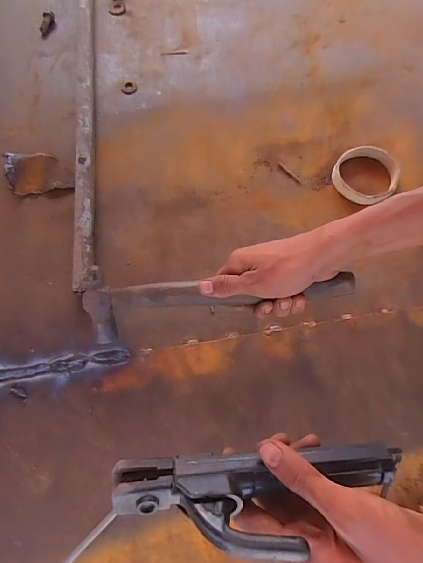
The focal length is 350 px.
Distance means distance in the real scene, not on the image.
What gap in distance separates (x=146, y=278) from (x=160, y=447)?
7.87 inches

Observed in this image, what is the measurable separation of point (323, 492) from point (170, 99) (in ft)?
1.797

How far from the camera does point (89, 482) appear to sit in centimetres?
37.7

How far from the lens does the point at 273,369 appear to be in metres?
0.424

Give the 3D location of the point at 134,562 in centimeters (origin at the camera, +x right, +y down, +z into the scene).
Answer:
(-7.8, 27.9, 36.5)

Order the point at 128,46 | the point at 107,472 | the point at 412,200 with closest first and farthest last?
the point at 412,200, the point at 107,472, the point at 128,46

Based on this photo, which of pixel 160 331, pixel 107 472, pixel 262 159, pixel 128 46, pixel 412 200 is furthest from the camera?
pixel 128 46

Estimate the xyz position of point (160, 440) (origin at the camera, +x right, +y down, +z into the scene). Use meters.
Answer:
(-0.056, 0.172, 0.392)

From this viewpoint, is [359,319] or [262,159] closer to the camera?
[359,319]

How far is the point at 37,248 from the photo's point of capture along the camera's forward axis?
45.9cm

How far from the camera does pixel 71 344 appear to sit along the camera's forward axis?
42.8 cm

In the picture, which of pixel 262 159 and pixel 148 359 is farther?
pixel 262 159

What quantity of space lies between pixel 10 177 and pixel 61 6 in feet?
1.234

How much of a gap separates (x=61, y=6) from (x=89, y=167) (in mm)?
373

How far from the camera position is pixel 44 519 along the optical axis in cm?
36.5

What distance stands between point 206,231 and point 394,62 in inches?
17.55

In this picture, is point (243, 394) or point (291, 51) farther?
point (291, 51)

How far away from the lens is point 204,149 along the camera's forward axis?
0.527m

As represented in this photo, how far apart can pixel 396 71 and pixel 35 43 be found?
0.615 m

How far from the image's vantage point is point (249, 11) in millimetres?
611

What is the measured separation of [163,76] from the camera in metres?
0.558

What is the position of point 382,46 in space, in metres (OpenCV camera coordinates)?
(0.294, -0.407, 0.601)

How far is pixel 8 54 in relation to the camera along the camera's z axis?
56.9 centimetres
